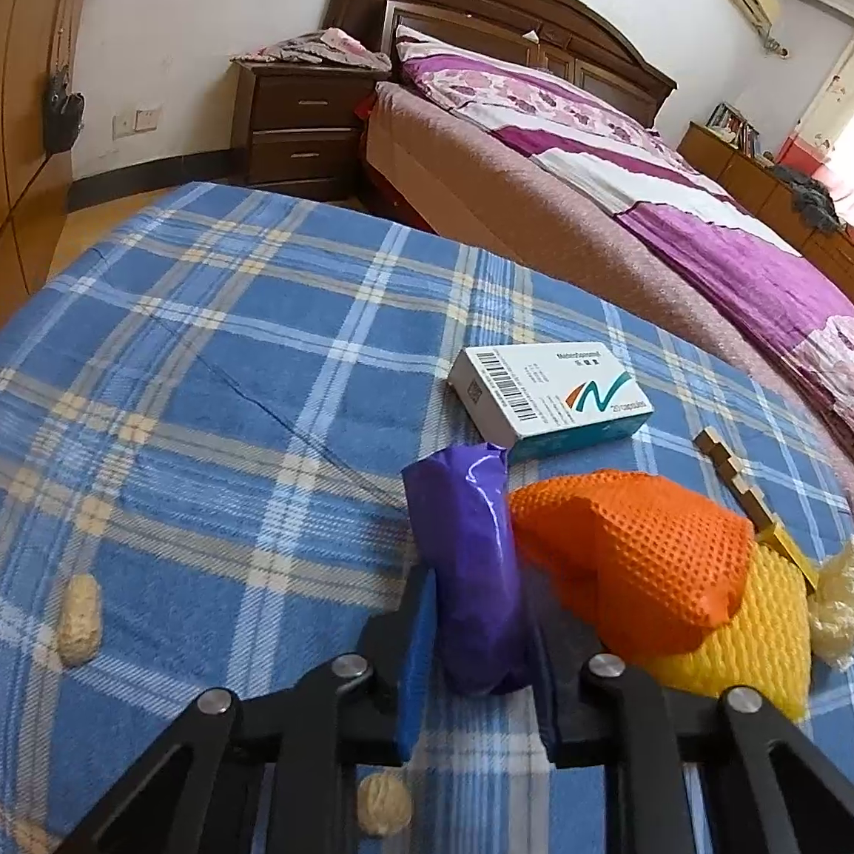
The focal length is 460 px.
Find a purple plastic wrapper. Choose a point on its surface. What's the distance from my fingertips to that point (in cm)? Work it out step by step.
Where the fingertips would meet: at (483, 582), depth ~ 13.1 cm
Purple plastic wrapper: at (472, 559), depth ~ 11.6 cm
Forward = object depth - fingertip depth = 11.6 - 13.1 = -1.5 cm
Right of the fingertips ~ -0.3 cm
Down from the fingertips ~ -1.0 cm
Total distance = sqrt(forward**2 + right**2 + down**2) = sqrt((-1.5)**2 + (-0.3)**2 + (-1.0)**2) = 1.8 cm
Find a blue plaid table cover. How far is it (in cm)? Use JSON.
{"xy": [194, 389], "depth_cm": 15.0}
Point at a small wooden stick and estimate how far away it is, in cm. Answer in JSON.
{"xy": [735, 478], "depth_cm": 23.4}
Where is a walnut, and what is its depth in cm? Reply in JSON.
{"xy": [385, 804], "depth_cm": 9.1}
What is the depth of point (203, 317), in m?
0.171
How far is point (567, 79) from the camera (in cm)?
157.7
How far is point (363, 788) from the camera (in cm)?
9.3
